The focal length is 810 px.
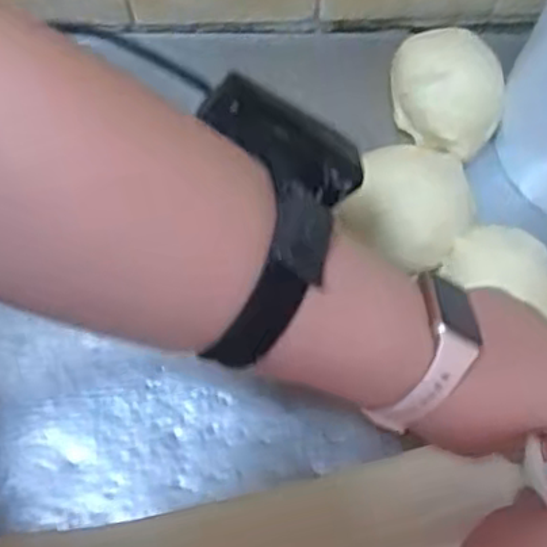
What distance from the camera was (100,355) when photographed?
48.5 cm

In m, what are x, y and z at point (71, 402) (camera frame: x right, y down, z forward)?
(-0.116, 0.076, 0.477)

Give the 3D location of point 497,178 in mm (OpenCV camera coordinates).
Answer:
(145, -60, 527)

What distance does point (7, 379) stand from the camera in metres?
0.481

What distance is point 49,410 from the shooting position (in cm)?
47.6

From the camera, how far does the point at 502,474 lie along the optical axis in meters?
0.425

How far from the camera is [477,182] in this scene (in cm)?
52.9

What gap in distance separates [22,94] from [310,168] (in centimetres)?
13.3

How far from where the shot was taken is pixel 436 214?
479 millimetres

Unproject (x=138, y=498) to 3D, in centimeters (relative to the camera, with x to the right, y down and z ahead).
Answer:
(-7.7, 12.9, 46.0)

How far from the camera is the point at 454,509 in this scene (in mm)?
423

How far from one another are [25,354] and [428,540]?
0.255m

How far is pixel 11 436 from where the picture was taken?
0.471 m

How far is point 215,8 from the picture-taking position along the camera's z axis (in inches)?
21.05
